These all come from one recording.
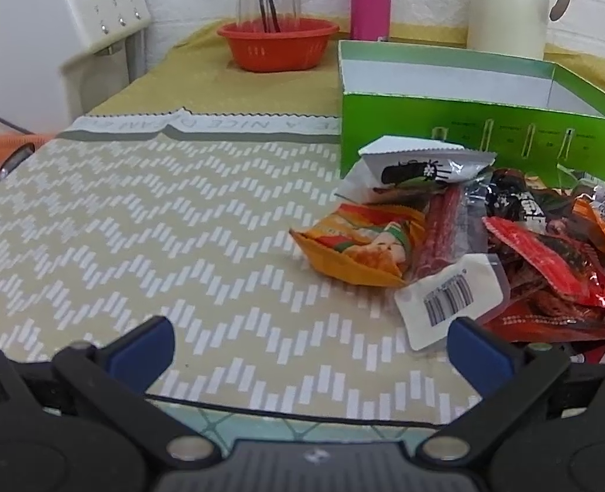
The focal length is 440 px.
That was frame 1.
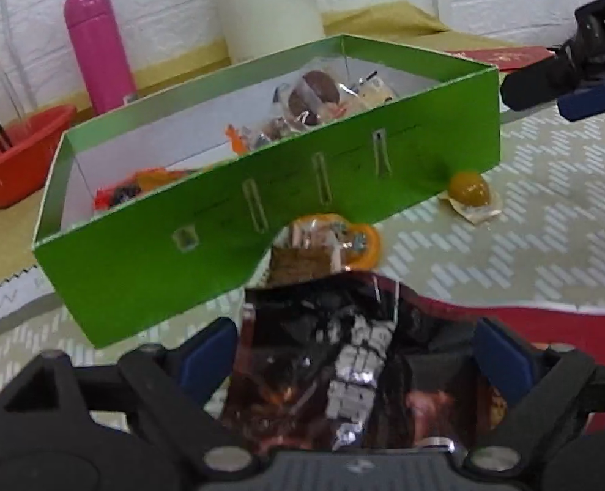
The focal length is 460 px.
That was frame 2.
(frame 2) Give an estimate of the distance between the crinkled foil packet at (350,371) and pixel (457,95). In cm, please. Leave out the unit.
17.5
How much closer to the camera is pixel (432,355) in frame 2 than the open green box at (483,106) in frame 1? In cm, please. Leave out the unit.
15.0
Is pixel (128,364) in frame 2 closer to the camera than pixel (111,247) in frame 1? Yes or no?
yes
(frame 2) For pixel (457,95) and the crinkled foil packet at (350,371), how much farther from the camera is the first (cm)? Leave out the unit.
10.0
